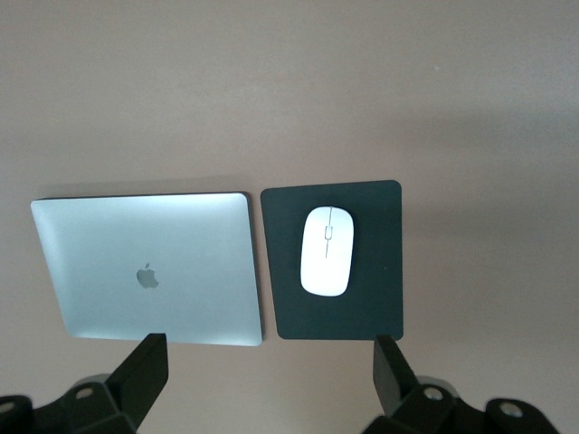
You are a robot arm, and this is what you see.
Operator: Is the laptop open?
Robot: No, it's closed.
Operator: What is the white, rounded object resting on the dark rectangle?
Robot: It is a computer mouse.
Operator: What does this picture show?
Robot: A closed silver laptop lies on a plain pale surface beside a white mouse on a dark mouse pad, with two black gripper fingers at the bottom edge.
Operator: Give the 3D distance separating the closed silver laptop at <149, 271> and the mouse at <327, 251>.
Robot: Approximately 24.0 centimetres.
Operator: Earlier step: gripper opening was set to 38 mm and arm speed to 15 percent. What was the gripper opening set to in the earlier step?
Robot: The gripper opening was set to 38 mm.
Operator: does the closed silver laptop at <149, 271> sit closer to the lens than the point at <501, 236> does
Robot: No
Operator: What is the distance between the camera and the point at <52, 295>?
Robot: About 51.5 centimetres from the camera.
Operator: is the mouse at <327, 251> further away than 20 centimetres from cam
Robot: Yes
